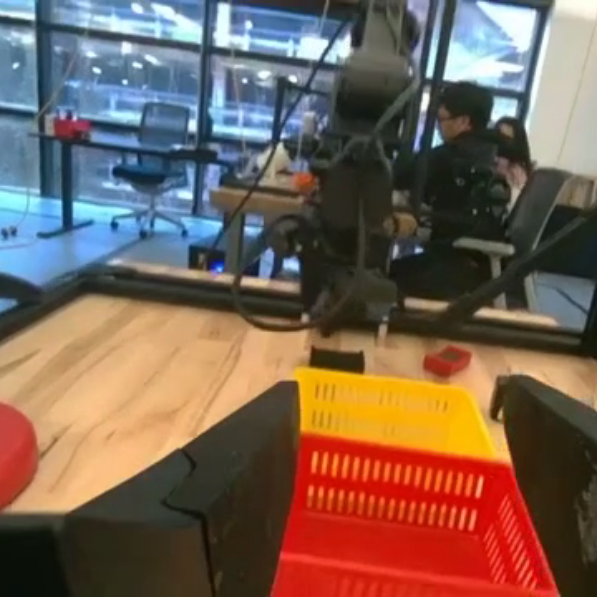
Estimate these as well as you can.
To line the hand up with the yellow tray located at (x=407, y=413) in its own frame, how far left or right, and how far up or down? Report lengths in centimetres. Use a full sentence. To line the gripper up with the yellow tray located at (x=407, y=413) in its own frame, it should move 3.0 cm right and 19.6 cm down.
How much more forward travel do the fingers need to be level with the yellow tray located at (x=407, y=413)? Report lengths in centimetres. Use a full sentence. The axial distance from the jaws to the yellow tray located at (x=407, y=413) is 31.3 cm.
